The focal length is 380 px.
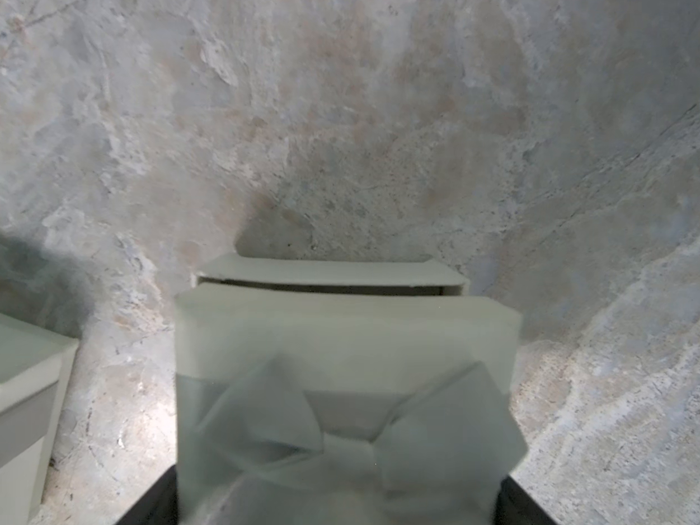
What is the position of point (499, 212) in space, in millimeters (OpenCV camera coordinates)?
(52, -16, 136)

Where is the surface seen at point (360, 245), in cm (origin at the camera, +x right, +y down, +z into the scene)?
(0.3, -0.5, 13.6)

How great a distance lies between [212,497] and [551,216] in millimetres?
131

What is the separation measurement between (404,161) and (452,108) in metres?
0.022

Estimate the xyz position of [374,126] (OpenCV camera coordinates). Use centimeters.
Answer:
(0.8, -4.3, 13.1)

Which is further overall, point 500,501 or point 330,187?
point 330,187

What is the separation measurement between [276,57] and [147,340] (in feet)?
0.343

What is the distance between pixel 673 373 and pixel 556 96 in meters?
0.105

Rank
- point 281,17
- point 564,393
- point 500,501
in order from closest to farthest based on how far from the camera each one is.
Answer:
point 500,501, point 281,17, point 564,393

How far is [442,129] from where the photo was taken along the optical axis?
0.432 feet

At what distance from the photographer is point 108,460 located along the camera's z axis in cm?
14.2

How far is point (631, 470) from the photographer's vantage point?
152 mm

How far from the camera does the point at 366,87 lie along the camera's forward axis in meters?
0.129

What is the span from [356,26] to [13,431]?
0.163m

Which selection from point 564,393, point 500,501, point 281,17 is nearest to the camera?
point 500,501

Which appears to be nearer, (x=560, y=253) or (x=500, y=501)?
(x=500, y=501)

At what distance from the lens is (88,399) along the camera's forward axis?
13.8cm

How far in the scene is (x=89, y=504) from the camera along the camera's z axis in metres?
0.144

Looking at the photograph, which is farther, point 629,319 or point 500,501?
point 629,319

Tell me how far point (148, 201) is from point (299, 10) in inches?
3.09

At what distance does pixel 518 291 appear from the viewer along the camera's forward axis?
140 millimetres

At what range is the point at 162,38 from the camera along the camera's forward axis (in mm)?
123

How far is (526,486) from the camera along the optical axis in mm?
151
